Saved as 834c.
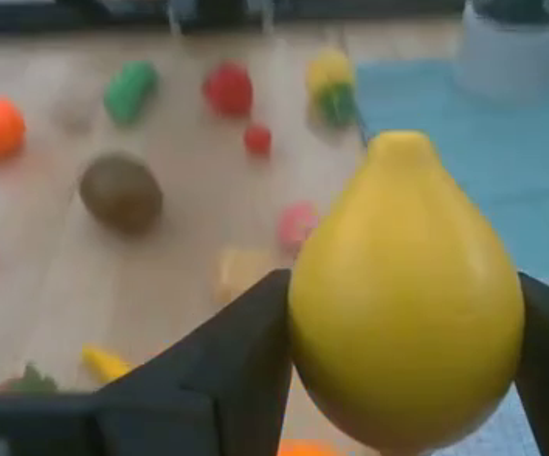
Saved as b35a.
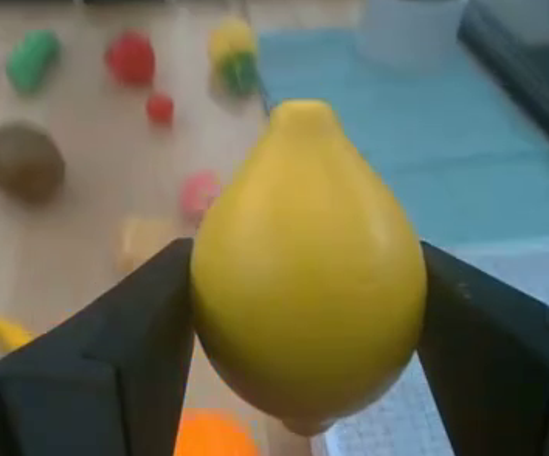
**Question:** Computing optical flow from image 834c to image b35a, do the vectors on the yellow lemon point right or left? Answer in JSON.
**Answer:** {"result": "left"}

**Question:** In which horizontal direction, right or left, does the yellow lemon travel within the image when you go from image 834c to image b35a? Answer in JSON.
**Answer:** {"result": "left"}

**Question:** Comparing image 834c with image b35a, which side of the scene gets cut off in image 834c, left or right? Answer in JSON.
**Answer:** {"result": "right"}

